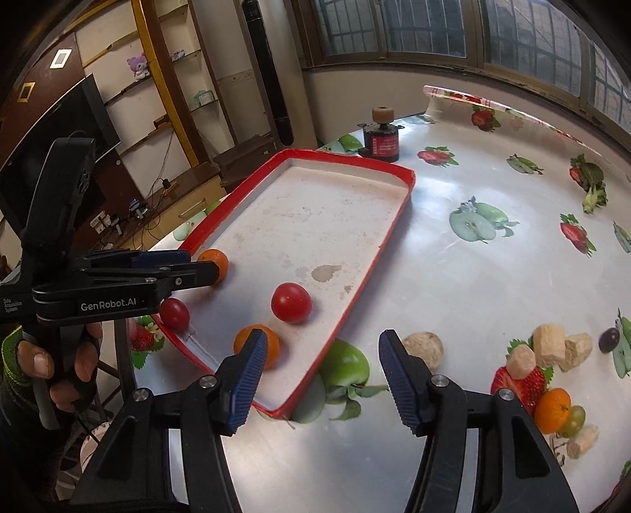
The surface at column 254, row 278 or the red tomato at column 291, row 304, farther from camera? the surface at column 254, row 278
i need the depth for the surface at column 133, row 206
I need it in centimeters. roughly 131.3 centimeters
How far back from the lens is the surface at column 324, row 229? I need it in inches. roughly 10.3 inches
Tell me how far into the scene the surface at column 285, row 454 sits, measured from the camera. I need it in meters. roughly 0.135 meters
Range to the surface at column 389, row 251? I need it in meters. roughly 0.235 meters
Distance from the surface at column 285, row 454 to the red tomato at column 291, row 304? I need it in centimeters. roughly 11.6 centimeters
